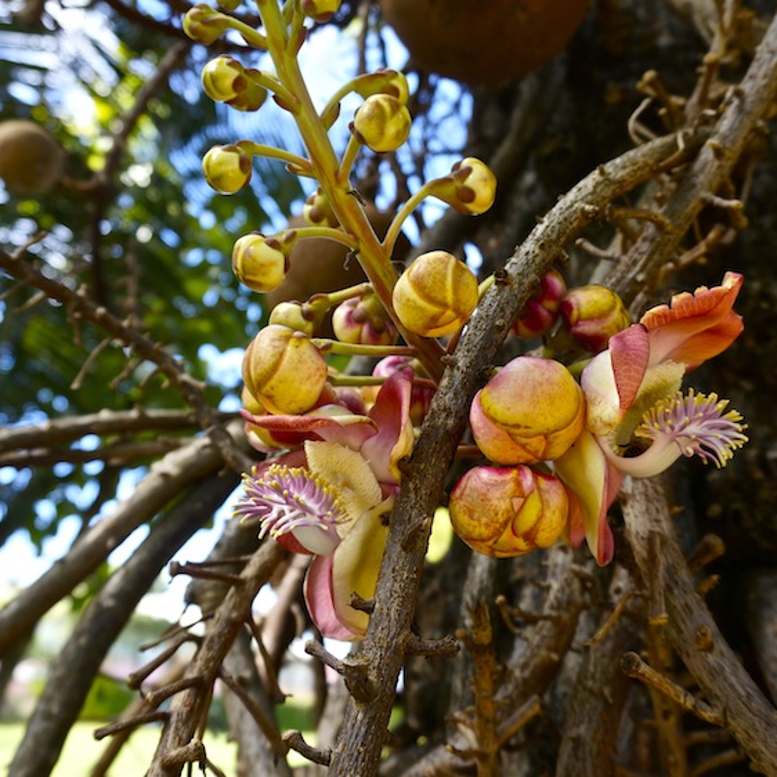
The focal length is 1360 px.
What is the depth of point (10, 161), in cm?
131.5
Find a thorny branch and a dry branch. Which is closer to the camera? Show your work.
Thorny branch: at (714, 651), depth ≈ 59.0 cm
Dry branch: at (108, 628), depth ≈ 89.8 cm
Compare the depths: 59.0 < 89.8
Closer: thorny branch
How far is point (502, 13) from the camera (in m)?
1.004
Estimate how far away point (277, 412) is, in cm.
56.3
